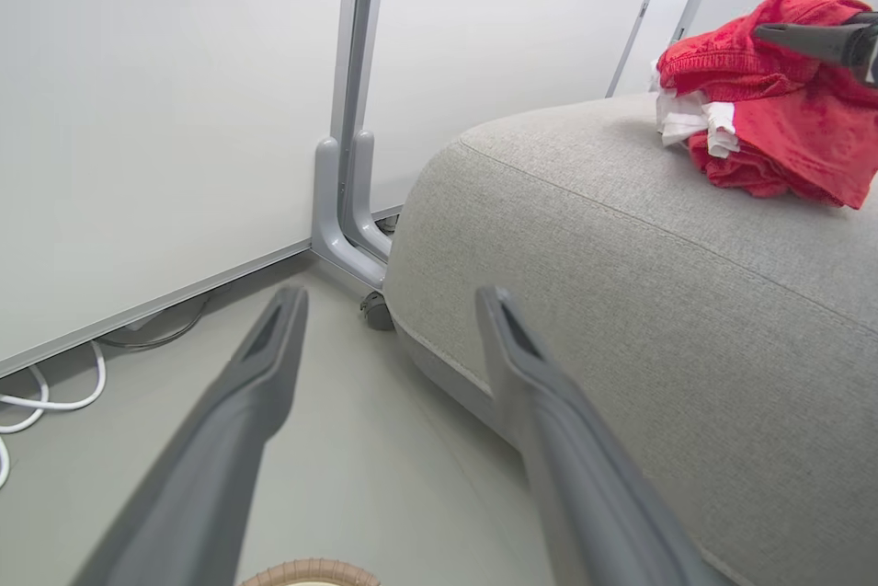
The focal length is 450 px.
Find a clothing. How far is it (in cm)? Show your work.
Location: (775, 104)
Edge pixels: (750, 13), (835, 205)
Span in pixels = √((835 - 750)² + (205 - 13)²) = 210 px
Physical span ≈ 16.9 cm
Depth = focal length × physical span / span in pixels = 450 × 16.9 / 210 = 36.2 cm
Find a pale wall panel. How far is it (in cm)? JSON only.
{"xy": [50, 132], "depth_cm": 38.4}
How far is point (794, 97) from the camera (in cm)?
34.9
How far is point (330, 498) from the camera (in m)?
0.469
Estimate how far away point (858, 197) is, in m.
0.329
